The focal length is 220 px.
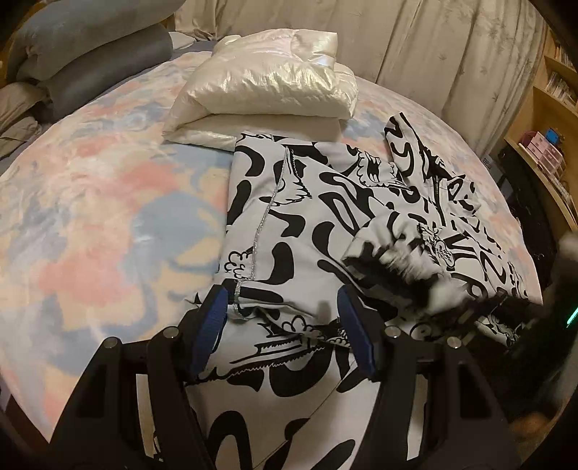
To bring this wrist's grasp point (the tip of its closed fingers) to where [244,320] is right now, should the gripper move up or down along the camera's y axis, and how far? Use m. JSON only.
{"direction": "down", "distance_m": 0.034}

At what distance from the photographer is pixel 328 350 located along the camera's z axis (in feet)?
0.517

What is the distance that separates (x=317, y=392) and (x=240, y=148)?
269 mm

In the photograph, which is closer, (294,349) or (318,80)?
(294,349)

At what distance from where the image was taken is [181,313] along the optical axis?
156mm

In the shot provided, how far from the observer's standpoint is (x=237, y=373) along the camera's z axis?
0.129 metres

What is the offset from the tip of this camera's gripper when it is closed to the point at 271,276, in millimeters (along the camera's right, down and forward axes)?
(-10, -1, 29)

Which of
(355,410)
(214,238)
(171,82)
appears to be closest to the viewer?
(355,410)

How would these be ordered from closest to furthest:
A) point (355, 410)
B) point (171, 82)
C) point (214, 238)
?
point (355, 410) → point (214, 238) → point (171, 82)

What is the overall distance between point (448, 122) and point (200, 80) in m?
1.530

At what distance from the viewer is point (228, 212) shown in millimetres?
211

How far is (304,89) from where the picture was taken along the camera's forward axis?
26.4 cm

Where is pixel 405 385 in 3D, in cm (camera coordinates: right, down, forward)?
(3.6, 4.6, 4.7)

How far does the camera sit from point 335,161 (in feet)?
1.049

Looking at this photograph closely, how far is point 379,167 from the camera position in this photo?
0.360 m

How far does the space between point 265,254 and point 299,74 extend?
259 millimetres

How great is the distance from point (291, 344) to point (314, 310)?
0.038m

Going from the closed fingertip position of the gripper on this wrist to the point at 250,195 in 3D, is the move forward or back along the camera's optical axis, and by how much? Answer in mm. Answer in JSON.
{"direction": "forward", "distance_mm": 90}

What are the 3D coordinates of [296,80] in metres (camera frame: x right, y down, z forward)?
(0.016, -0.208, 0.261)

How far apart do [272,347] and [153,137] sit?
332 millimetres

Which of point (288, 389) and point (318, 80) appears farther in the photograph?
point (318, 80)

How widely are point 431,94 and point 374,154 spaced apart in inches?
46.33

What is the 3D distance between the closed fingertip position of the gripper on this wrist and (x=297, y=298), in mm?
22

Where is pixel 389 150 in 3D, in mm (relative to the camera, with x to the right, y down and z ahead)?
(248, -189, 467)

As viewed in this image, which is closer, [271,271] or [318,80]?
[271,271]

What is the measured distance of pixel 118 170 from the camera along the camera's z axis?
0.229m

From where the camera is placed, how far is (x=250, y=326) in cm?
15.9
